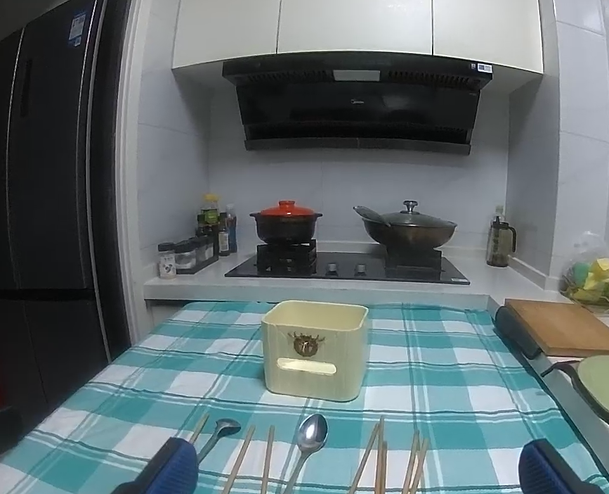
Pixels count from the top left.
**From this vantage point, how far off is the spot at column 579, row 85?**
Approximately 36.4 in.

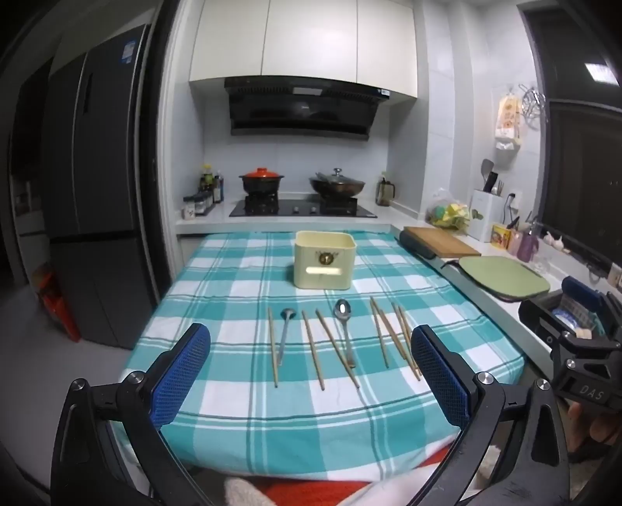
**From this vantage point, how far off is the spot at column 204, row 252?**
Approximately 33.6 in.

